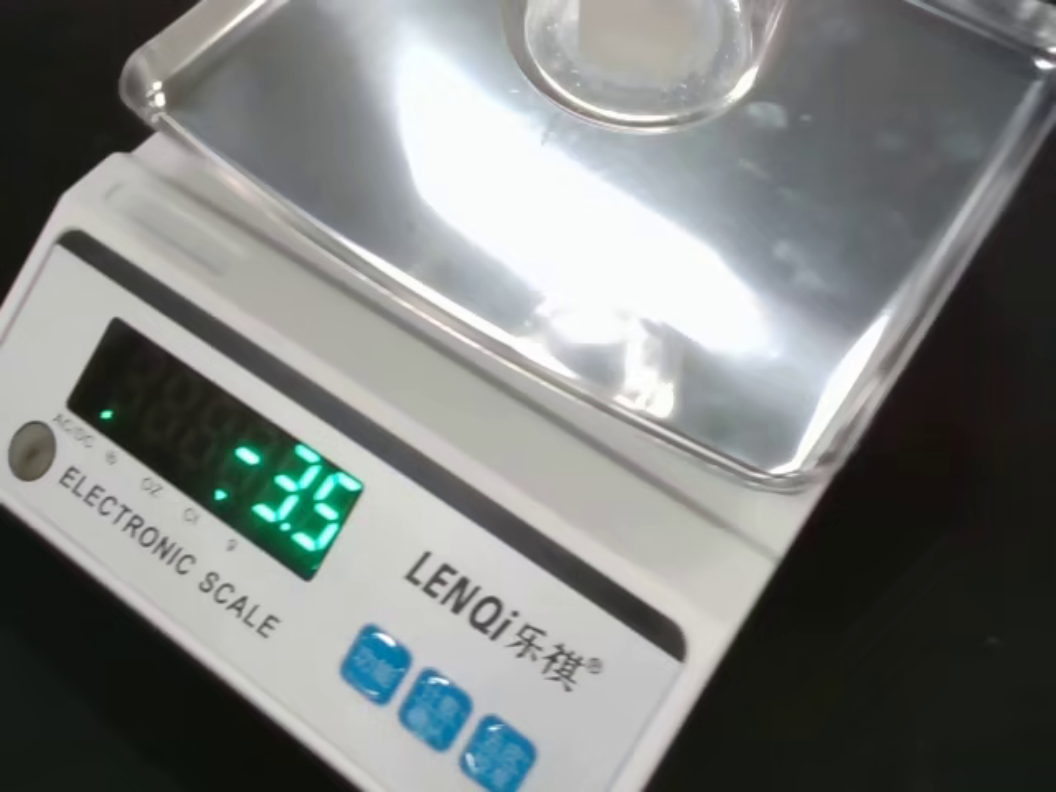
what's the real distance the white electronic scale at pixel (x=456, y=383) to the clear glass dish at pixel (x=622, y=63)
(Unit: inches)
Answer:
3.7 in.
